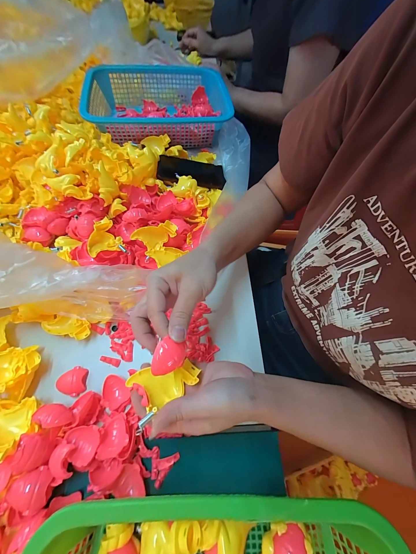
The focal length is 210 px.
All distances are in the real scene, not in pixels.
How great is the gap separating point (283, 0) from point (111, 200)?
24.25 inches

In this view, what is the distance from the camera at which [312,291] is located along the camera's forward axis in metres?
0.299

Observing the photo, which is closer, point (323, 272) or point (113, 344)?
point (323, 272)

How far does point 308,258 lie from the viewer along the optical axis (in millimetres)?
280

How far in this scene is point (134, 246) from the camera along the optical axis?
0.392m

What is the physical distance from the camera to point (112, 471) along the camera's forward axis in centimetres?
28.1

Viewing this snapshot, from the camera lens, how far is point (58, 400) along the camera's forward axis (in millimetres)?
324

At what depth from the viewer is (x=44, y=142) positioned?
43.3 cm

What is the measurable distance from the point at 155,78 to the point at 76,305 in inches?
25.71

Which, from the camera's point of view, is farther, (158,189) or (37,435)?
(158,189)

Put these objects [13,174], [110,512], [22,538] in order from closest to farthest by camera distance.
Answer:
1. [110,512]
2. [22,538]
3. [13,174]

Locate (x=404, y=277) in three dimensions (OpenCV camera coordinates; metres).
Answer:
(0.186, 0.000, 0.205)

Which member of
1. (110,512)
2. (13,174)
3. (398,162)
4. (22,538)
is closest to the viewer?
(398,162)

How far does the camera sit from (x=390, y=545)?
0.198 m

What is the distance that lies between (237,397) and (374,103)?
0.293m

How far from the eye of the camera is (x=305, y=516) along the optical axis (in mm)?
209

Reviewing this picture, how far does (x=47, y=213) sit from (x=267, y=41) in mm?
704

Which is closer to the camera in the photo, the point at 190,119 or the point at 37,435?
the point at 37,435

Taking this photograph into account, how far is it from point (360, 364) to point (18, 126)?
2.541 feet

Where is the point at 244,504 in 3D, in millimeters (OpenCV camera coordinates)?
(35, 218, 212)

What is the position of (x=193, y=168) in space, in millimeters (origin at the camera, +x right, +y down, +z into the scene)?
(-37, -276, 532)

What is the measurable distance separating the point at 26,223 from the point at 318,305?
20.59 inches

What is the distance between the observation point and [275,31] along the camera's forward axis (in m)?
0.528
